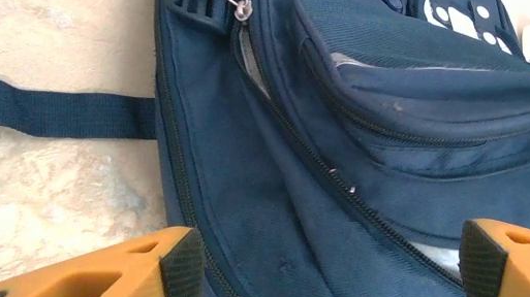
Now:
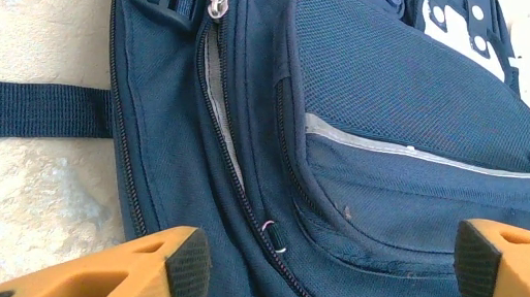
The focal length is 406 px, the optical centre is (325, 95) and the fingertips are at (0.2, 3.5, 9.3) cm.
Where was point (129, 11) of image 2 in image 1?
[173, 23]
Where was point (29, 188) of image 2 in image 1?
[81, 180]
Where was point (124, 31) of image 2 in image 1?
[170, 41]
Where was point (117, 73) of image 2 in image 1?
[167, 76]
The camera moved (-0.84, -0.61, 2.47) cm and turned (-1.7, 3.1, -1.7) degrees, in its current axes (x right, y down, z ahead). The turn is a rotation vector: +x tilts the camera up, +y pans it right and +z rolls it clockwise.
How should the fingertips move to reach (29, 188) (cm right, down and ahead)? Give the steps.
In image 1: (81, 180)
Lens distortion: small
Corrected for the turn = (81, 180) rotated by (1.7, -3.1, 1.7) degrees = (49, 162)
Disparity in y = 162 - 188 = -26 px
Pixels from centre = 162 - 95 = 67 px
Depth = (focal length · move down - pixels from centre · move ahead) / disparity = (406 · (-0.61) - 67 · 2.47) / (-26) = (-247.66 - 165.49) / (-26) = -413.15 / (-26) = 15.9 cm
Right of the camera = (x - centre x) · depth / focal length = (29 - 325) · 15.9 / 406 = -11.6 cm
Down from the camera = (y - centre y) · depth / focal length = (188 - 95) · 15.9 / 406 = 3.6 cm
Offset = (right, down, depth) - fingertips = (-11.6, 3.6, 15.9) - (0.2, 3.5, 9.3) = (-11.8, 0.1, 6.6) cm
Would the fingertips close on that exact spot? no
